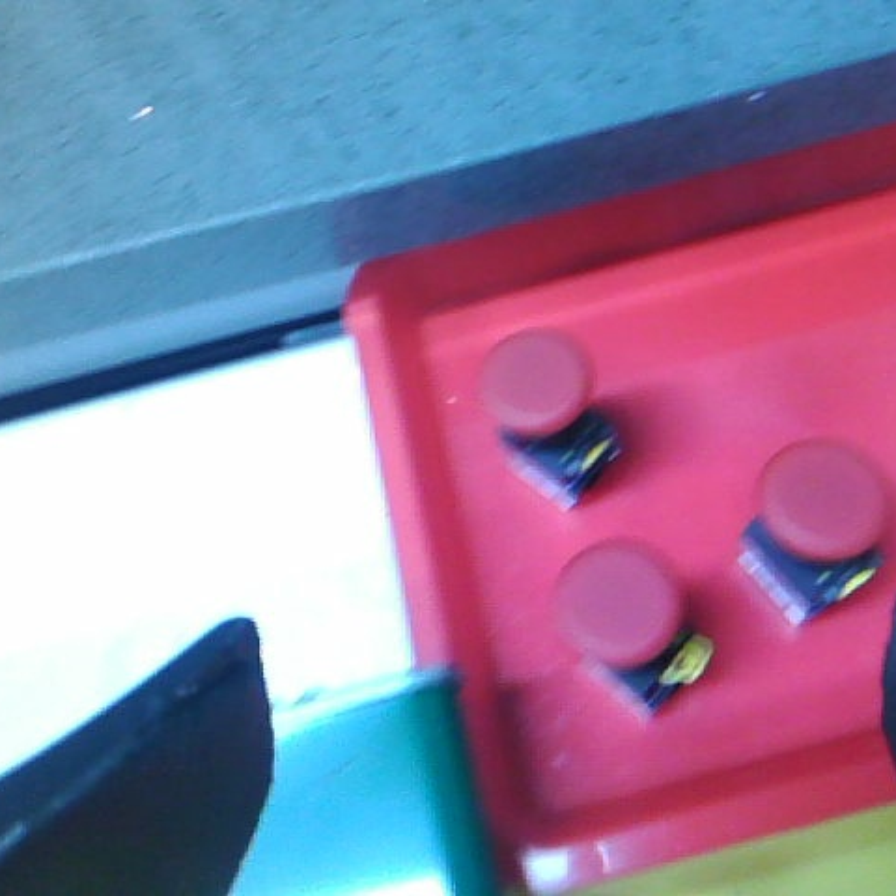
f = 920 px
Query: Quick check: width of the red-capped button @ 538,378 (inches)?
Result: I'd put it at 1.4 inches.
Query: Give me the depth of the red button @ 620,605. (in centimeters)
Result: It's about 25.9 centimeters away.
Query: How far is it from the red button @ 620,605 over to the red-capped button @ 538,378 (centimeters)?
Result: Looks like 7.8 centimeters.
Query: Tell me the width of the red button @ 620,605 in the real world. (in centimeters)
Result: Around 3.4 centimeters, I'd say.
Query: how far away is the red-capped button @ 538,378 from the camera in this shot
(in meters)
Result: Somewhere near 0.292 meters.
